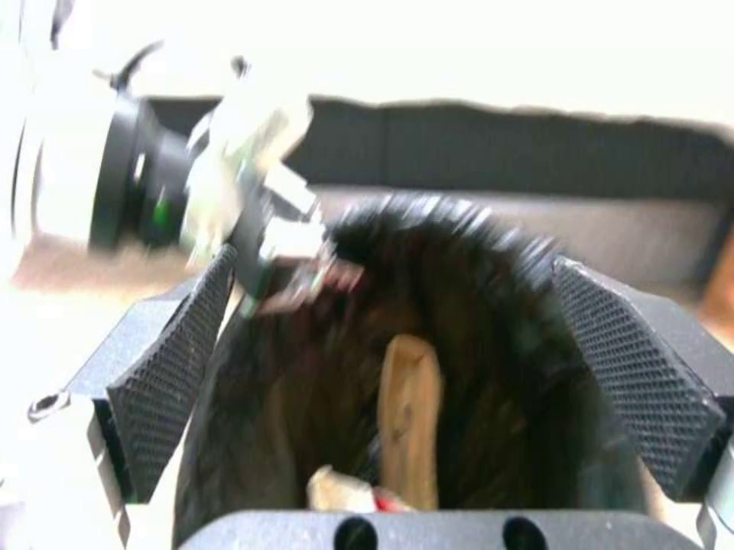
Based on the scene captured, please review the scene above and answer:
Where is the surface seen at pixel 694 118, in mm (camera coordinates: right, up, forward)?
(556, 201, 629)

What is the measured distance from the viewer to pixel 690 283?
796mm

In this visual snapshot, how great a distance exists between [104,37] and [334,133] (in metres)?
0.368

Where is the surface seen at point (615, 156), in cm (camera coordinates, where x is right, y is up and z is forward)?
(44.3, 16.1, 66.4)

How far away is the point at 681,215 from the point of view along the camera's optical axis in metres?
0.719

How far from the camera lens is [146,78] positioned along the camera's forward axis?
1.972 feet

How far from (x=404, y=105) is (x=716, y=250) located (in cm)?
68.2

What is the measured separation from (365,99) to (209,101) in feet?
0.884

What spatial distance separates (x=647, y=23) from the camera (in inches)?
21.91

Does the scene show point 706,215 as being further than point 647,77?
Yes

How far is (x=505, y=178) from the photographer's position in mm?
679

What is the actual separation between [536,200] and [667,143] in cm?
23.1

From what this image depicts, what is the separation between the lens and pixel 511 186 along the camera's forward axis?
68.5cm

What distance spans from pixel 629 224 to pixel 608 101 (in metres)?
0.230

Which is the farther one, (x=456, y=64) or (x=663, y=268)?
(x=663, y=268)

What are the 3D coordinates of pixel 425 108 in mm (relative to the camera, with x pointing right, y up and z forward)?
(97, 212, 631)

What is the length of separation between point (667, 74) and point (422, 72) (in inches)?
14.91

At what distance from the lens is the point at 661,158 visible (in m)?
0.666

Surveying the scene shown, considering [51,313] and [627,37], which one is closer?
[627,37]

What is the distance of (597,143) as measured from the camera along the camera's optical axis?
65.2 centimetres

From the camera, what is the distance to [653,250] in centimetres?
76.5
